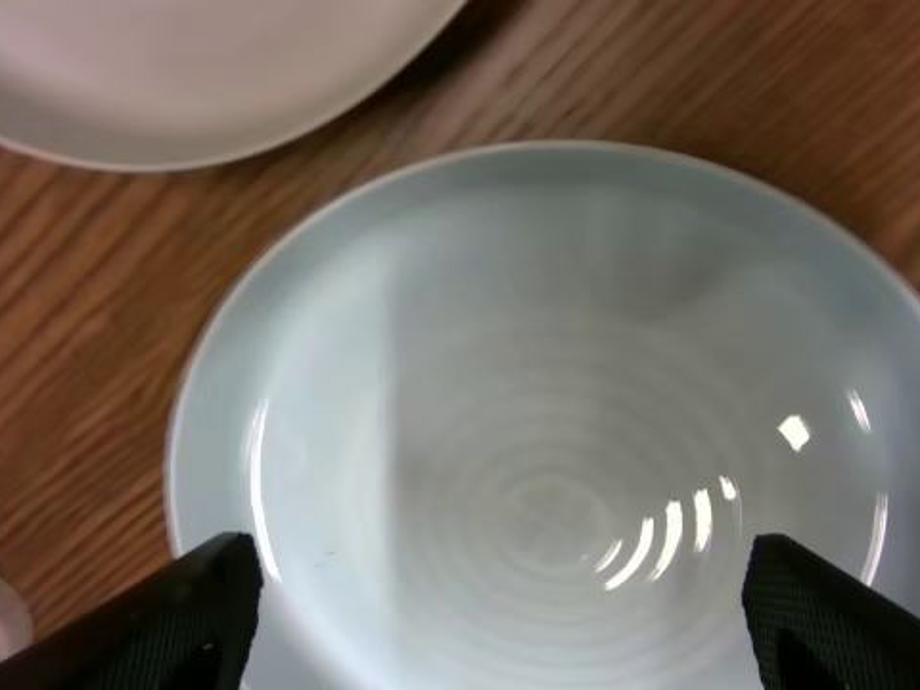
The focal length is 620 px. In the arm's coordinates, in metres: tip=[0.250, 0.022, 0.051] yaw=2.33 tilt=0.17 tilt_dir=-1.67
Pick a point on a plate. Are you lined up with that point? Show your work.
Plate: pixel (568, 367)
Going straight down, the gripper lands at: (522, 409)
Offset right in the image ≈ 0.011 m
Offset up in the image ≈ 0.012 m
Image right, in the arm's axes = (cos(yaw), sin(yaw)) = (cos(2.33), sin(2.33)) = (-0.688, 0.725)
Image up, in the arm's axes = (-sin(yaw), cos(yaw)) = (-0.725, -0.688)
Move = offset right × image right + offset up × image up = 0.011 × (-0.688, 0.725) + 0.012 × (-0.725, -0.688) = (-0.016, 0.000) m
New position = tip + move = (0.250, 0.022) + (-0.016, 0.000) = (0.234, 0.022) m
Length of the move = √((-0.016)² + 0.000²) = 0.016 m
Lined up (within 0.02 m)? 0.016 < 0.02, so yes
